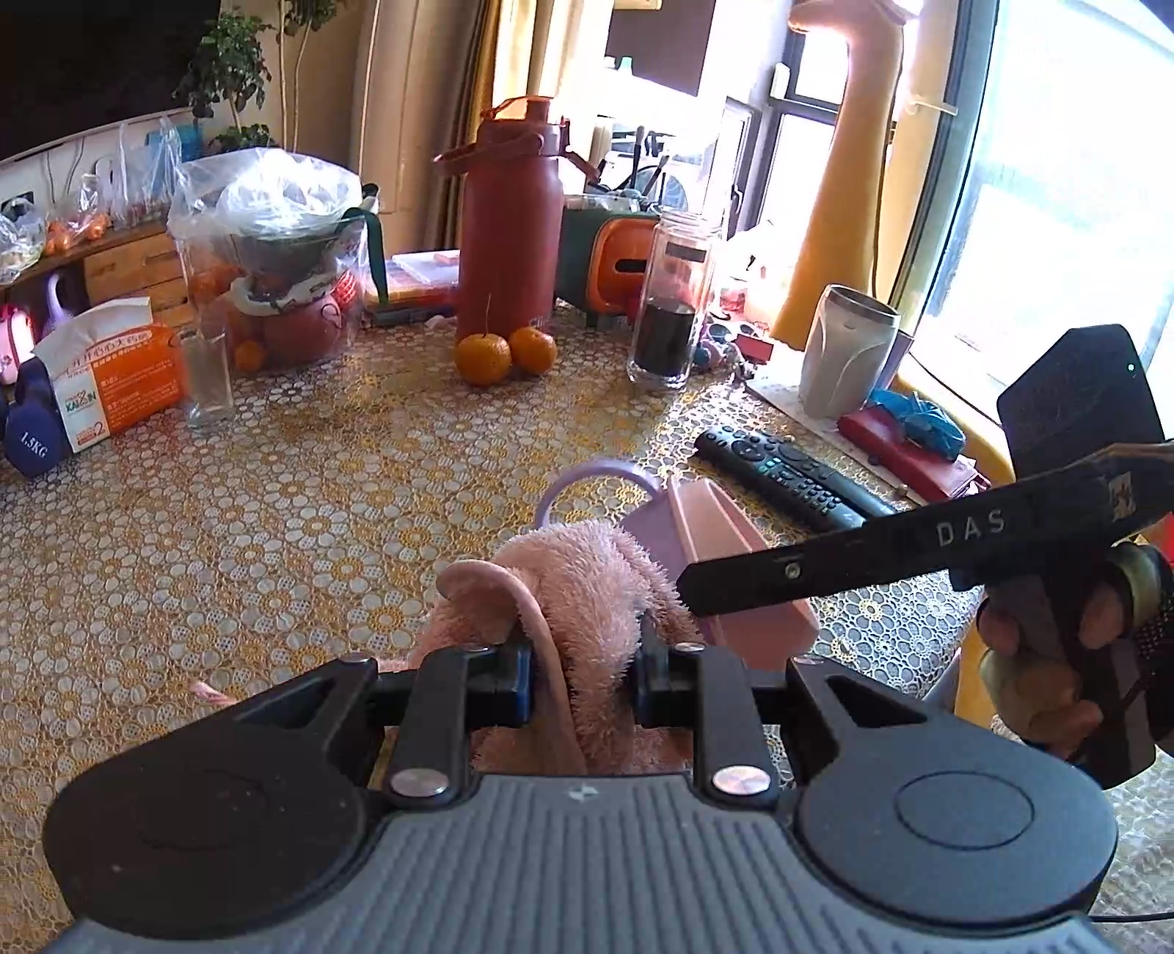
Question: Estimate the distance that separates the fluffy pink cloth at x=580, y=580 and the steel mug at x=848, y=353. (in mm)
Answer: Straight line: 472 mm.

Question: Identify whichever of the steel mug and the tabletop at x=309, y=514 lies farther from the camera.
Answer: The farther one is the steel mug.

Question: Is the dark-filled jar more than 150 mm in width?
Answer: No

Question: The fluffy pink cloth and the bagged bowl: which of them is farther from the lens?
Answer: The bagged bowl is more distant.

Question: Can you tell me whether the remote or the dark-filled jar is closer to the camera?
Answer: That's the remote.

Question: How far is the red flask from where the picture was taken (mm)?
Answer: It's 473 mm away.

